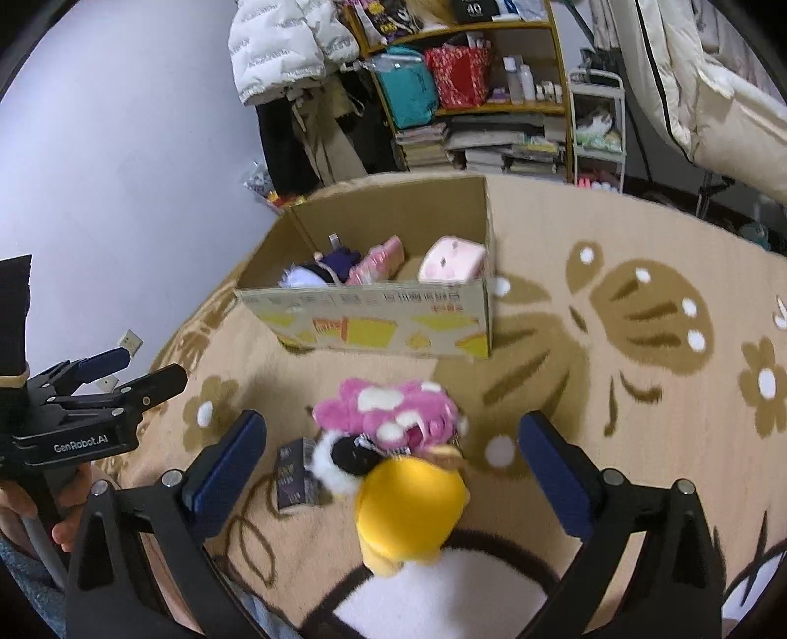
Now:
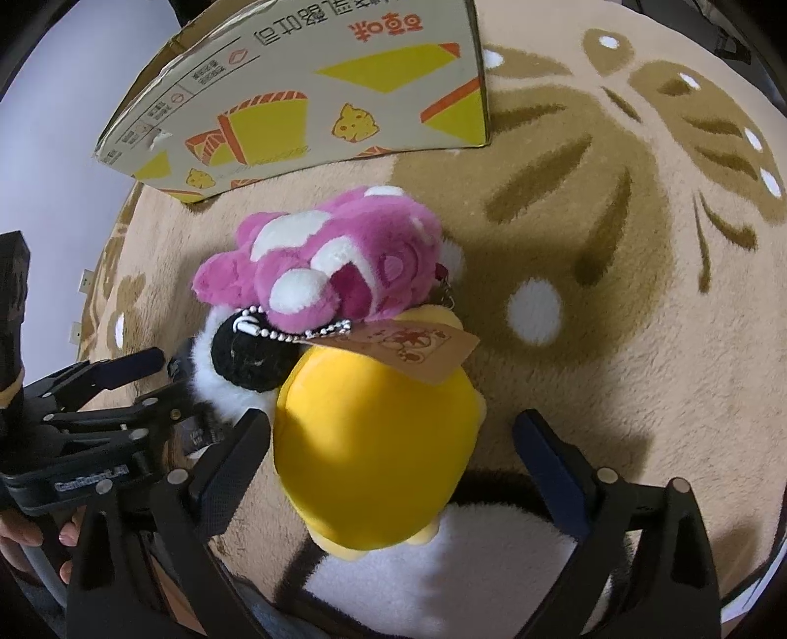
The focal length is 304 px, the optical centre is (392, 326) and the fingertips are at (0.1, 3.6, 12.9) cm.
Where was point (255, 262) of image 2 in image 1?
[362, 412]
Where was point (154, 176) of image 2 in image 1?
[274, 322]
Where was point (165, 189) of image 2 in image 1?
[275, 331]
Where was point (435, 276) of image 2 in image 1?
[452, 432]
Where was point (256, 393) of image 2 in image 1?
[354, 476]
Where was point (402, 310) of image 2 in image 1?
[433, 446]
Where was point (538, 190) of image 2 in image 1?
[510, 387]
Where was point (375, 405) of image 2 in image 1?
[421, 484]
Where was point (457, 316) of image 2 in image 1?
[459, 451]
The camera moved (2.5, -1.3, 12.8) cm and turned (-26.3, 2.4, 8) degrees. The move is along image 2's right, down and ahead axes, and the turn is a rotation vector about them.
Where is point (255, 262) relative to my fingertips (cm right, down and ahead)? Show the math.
Same point in image 1: (362, 412)
Lens distortion: too large to triangulate
Depth by eye ≈ 11.7 cm
Right of the camera ≈ -5.8 cm
Down from the camera ≈ -2.7 cm
Offset = (right, down, depth) - fingertips = (-5.8, -2.7, 11.7) - (0.1, 3.6, 12.9) = (-5.9, -6.3, -1.2) cm
Between the fingers? no
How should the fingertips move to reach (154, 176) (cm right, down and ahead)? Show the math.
Same point in image 1: (274, 322)
Lens distortion: too large to triangulate
Depth by eye ≈ 15.0 cm
Right of the camera ≈ -17.4 cm
Down from the camera ≈ -10.9 cm
Offset = (right, down, depth) - fingertips = (-17.4, -10.9, 15.0) - (0.1, 3.6, 12.9) = (-17.5, -14.5, 2.1) cm
Between the fingers? no
